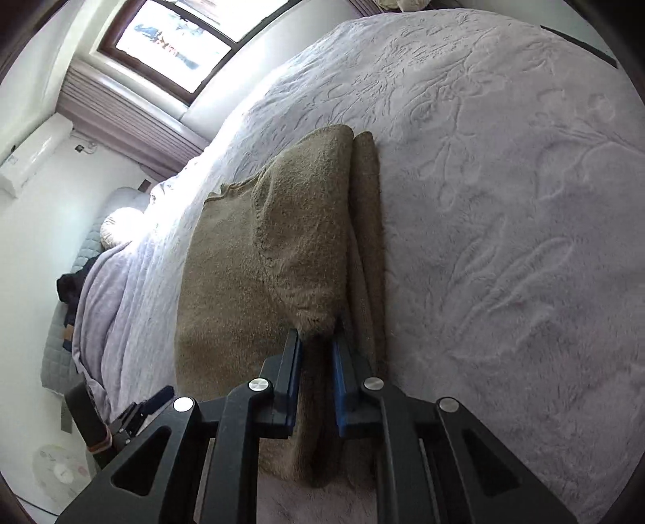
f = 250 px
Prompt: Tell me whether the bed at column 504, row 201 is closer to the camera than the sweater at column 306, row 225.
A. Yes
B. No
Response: A. Yes

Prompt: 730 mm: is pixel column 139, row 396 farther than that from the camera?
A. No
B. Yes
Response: A. No

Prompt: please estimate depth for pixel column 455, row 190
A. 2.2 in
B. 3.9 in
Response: B. 3.9 in

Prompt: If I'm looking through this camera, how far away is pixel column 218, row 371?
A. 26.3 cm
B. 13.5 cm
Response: B. 13.5 cm

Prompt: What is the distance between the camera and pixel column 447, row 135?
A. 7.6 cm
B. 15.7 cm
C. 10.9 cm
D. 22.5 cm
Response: C. 10.9 cm

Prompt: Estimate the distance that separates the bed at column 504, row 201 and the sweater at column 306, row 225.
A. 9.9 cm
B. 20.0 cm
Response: A. 9.9 cm

